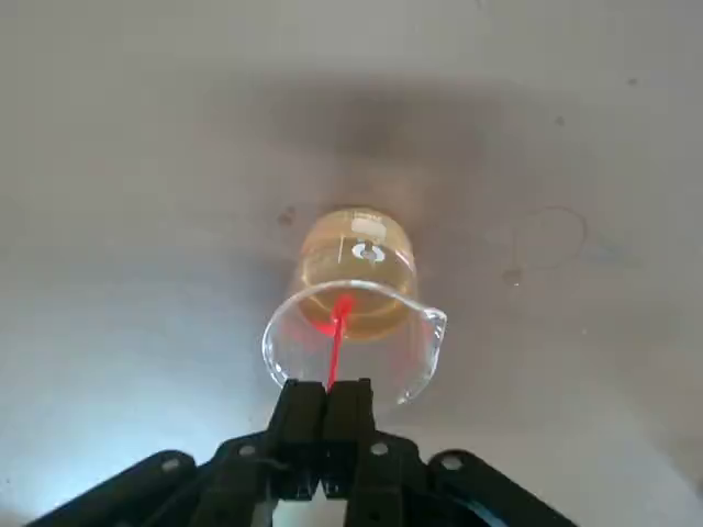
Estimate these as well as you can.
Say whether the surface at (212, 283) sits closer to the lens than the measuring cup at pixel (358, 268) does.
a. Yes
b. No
b

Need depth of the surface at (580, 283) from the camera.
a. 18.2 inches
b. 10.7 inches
b

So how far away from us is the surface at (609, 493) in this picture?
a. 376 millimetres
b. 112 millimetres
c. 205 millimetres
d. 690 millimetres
a

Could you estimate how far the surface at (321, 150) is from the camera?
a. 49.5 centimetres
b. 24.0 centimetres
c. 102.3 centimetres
b

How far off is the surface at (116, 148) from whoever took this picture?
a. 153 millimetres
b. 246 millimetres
b

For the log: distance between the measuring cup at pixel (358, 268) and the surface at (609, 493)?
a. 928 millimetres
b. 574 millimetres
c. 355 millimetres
c

